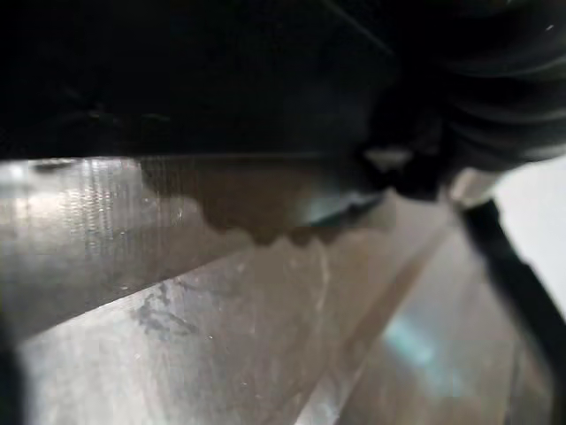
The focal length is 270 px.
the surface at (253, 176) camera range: 11 cm
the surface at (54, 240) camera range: 7 cm
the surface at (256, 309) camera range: 10 cm
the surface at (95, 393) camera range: 7 cm
